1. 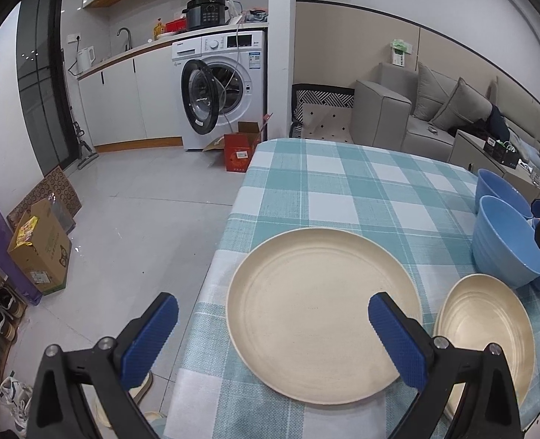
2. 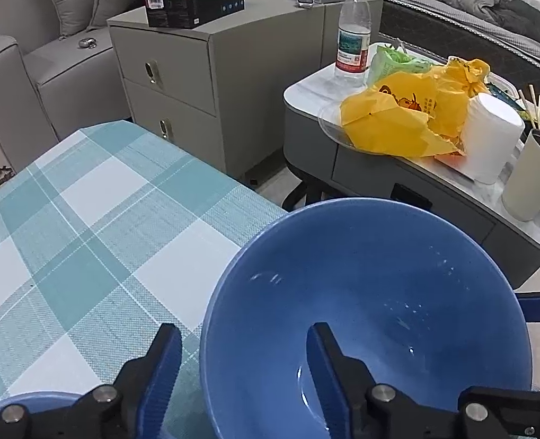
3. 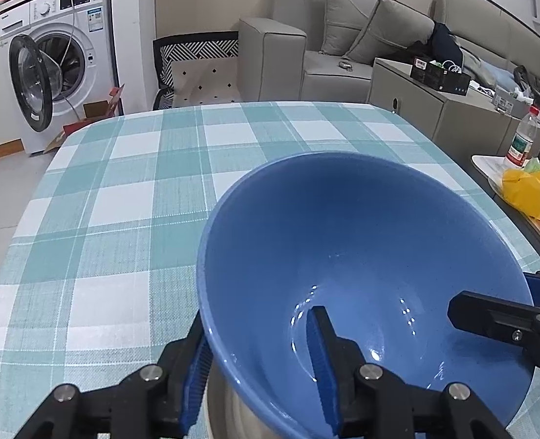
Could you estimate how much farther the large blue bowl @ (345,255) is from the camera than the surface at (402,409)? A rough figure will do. 13 centimetres more distance.
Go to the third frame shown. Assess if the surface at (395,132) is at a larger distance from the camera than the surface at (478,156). no
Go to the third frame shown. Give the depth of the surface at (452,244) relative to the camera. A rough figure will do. Around 16 centimetres.
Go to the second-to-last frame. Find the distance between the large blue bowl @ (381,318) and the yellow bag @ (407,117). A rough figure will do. Straight line: 29 centimetres.
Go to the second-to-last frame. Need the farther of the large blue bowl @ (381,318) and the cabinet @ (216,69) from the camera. The cabinet.
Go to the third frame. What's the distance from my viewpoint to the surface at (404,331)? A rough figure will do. About 17 centimetres.
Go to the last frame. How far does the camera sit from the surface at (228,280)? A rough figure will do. Looks like 12 centimetres.
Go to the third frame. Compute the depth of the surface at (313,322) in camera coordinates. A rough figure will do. 11 centimetres from the camera.
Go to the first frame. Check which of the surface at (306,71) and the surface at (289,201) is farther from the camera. The surface at (306,71) is deeper.
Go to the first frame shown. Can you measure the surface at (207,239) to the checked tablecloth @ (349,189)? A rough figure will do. Roughly 69 centimetres in a straight line.
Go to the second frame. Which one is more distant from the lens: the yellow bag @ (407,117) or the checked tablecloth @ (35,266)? My answer is the yellow bag.
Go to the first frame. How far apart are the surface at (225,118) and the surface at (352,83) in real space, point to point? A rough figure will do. 108 centimetres or so.
